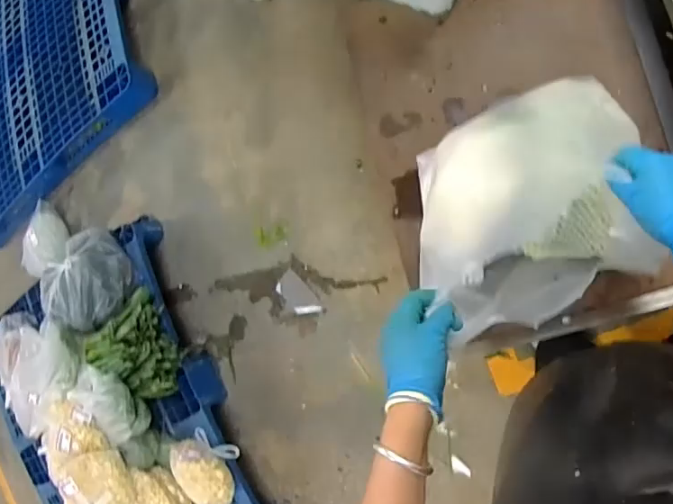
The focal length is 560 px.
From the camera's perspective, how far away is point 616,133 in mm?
625

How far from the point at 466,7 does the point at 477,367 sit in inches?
36.73

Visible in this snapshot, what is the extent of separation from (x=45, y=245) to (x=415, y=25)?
1.52m

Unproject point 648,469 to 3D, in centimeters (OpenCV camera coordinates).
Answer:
(26.8, 19.8, 40.9)

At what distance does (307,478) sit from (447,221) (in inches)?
46.32

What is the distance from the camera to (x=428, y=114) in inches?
33.51

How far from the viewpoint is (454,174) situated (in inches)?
26.72

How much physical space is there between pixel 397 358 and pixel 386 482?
118 millimetres

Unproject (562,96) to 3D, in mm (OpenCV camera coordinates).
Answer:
(280, -206, 652)

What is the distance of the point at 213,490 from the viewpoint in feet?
4.64

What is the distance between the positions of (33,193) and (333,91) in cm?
126.3

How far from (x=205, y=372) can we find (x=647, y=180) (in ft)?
4.68

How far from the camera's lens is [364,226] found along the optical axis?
148.8 centimetres

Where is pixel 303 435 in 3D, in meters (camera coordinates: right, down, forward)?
(-0.118, 0.533, 1.597)

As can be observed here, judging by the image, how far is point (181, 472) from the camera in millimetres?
1435

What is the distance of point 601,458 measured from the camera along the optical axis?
17.95 inches

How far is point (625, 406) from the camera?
0.53 metres

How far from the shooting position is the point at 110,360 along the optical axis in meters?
1.45
